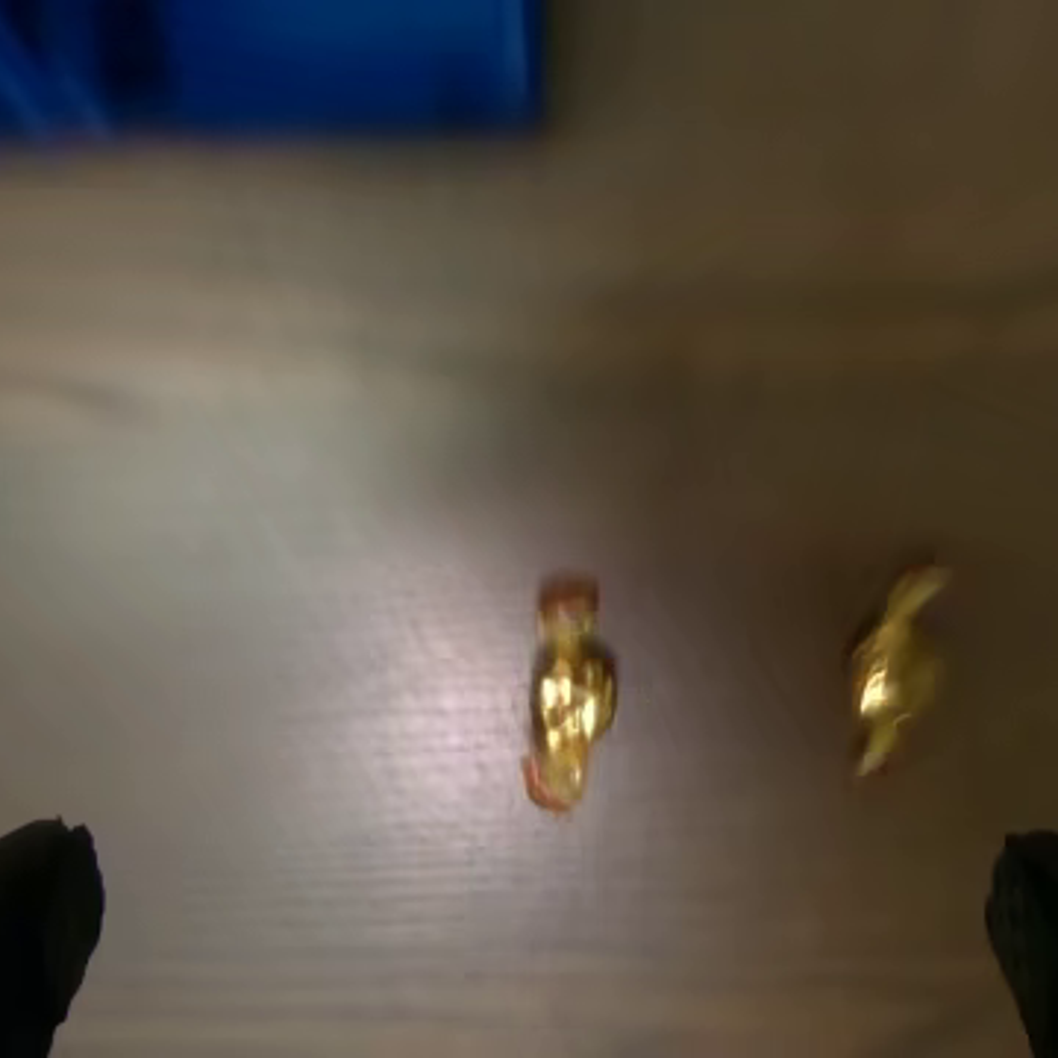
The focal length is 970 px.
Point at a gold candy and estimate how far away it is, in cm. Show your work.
Location: (574, 671)
Edges: (562, 813), (584, 576)
Apparent size = √((584 - 562)² + (813 - 576)²) = 238 px
True size ≈ 6.6 cm
Depth = focal length · true size / apparent size = 970 · 6.6 / 238 = 26.9 cm
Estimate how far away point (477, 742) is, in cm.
26.3
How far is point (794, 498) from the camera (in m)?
0.258
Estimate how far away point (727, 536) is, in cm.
25.9
